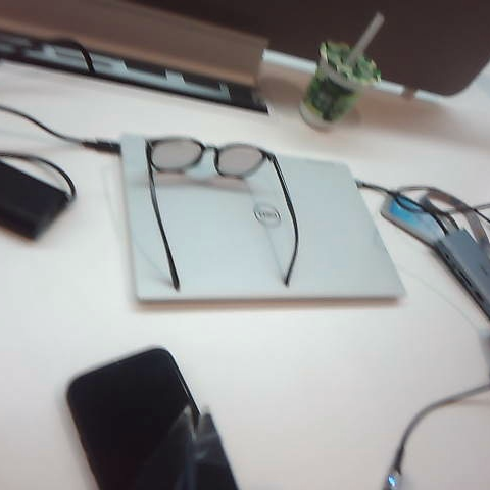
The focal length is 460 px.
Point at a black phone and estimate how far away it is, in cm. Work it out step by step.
Location: (137, 419)
Opposite edges: (81, 441), (191, 398)
Apparent size = √((191 - 81)² + (441 - 398)²) = 118 px
Real size ≈ 8.0 cm
Depth = focal length · real size / apparent size = 460 · 8.0 / 118 = 31.2 cm
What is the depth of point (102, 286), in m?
0.389
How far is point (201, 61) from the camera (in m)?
0.654
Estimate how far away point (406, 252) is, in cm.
57.4
